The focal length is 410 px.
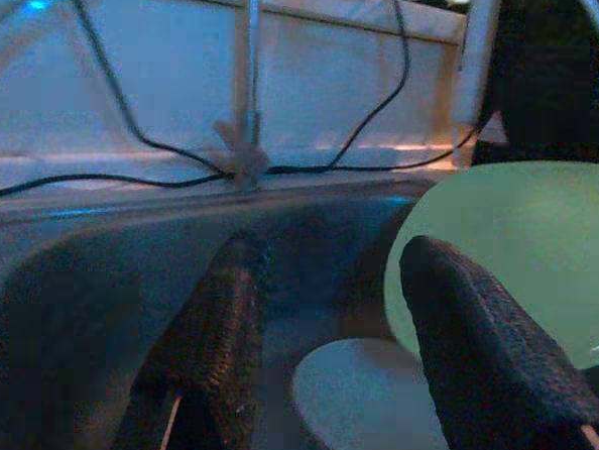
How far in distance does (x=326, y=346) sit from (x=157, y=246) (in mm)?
190

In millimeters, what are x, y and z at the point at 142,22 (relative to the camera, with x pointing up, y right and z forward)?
(197, -153, 396)

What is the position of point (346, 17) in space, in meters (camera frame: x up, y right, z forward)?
(0.263, 0.059, 0.516)

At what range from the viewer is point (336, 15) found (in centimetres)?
50.7

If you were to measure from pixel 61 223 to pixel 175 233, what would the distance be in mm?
97

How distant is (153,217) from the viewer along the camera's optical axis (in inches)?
15.11

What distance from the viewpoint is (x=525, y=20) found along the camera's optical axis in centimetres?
47.3

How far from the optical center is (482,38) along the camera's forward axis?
20.57 inches

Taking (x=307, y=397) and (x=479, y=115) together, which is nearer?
(x=307, y=397)

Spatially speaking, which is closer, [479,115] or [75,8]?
[75,8]

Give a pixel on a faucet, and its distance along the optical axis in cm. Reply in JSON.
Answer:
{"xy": [250, 93], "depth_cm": 46.6}

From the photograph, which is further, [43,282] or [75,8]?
[75,8]

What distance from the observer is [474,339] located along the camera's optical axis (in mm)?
64

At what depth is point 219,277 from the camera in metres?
0.076

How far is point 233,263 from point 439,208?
1.013 feet

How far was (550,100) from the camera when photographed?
1.504 ft

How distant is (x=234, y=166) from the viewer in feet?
1.478
